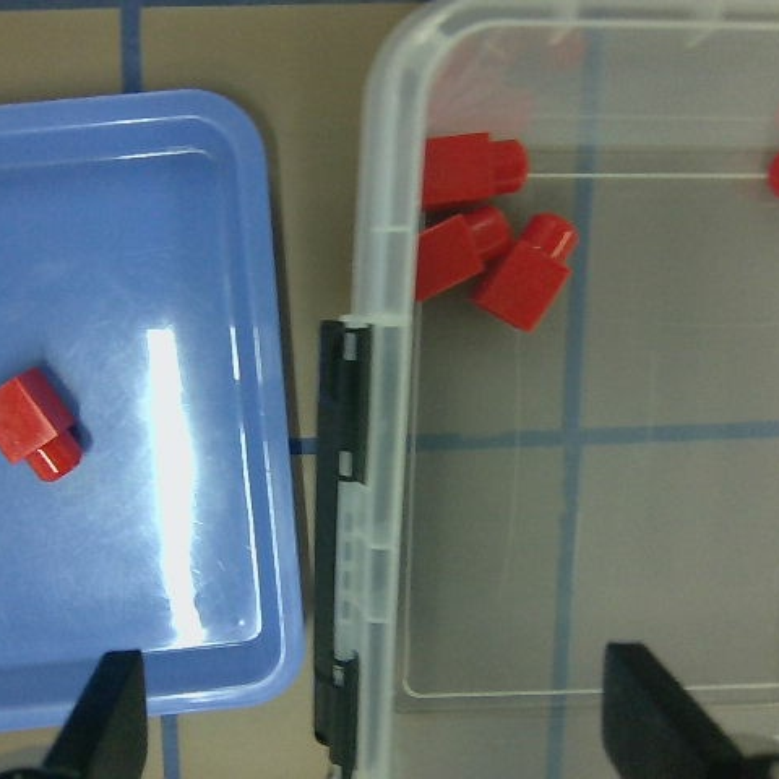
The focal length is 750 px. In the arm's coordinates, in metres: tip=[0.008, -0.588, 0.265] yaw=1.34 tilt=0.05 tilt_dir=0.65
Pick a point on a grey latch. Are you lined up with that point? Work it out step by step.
Grey latch: pixel (331, 482)
Going straight down, the gripper lands at: (335, 509)
Error right in the picture ≈ -0.001 m
Error up in the picture ≈ 0.009 m
Picture right, in the arm's axes = (cos(yaw), sin(yaw)) = (cos(1.34), sin(1.34)) = (0.229, 0.973)
Picture up, in the arm's axes = (-sin(yaw), cos(yaw)) = (-0.973, 0.229)
Move = error right × picture right + error up × picture up = -0.001 × (0.229, 0.973) + 0.009 × (-0.973, 0.229) = (-0.009, 0.001) m
Target = tip + move = (0.008, -0.588) + (-0.009, 0.001) = (-0.001, -0.587) m
Length of the move = √((-0.009)² + 0.001²) = 0.009 m
Lined up (within 0.02 m)? 0.009 < 0.02, so yes
